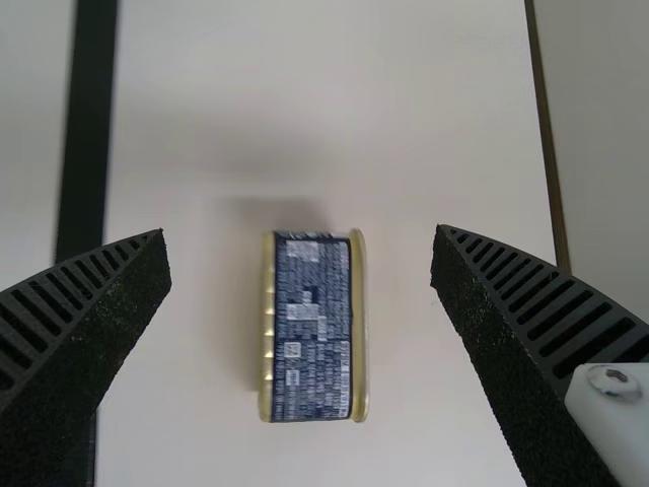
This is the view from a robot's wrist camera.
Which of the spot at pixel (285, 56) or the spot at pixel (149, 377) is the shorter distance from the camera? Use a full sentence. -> Of the spot at pixel (285, 56) and the spot at pixel (149, 377), the one in front from the camera's view is the spot at pixel (149, 377).
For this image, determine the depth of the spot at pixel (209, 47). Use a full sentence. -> The scene depth at the spot at pixel (209, 47) is 25.7 centimetres.
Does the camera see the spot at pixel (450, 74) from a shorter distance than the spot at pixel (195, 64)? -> no
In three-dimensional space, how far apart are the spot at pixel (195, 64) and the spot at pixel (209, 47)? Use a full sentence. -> As the crow flies, the spot at pixel (195, 64) to the spot at pixel (209, 47) is 1.6 centimetres.
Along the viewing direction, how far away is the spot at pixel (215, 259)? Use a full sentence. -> In this image, the depth of the spot at pixel (215, 259) is roughly 24.0 centimetres.
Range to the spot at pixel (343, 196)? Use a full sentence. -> The spot at pixel (343, 196) appears at a camera distance of 26.6 centimetres.
